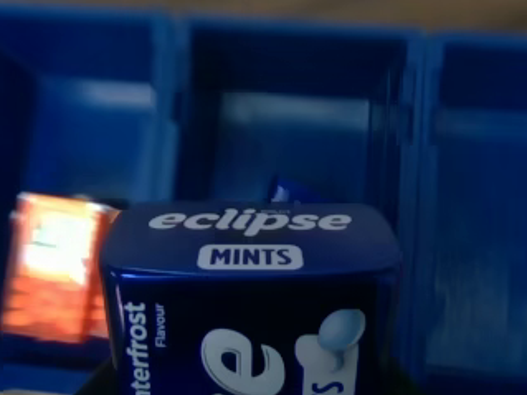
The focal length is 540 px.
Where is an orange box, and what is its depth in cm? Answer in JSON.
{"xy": [53, 301], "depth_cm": 24.0}
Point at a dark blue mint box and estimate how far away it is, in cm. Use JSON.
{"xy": [251, 286], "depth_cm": 6.0}
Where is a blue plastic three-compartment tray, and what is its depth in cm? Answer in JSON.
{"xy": [508, 139], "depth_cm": 28.3}
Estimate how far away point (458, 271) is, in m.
0.276
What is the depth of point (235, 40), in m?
0.228
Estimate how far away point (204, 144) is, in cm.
26.8
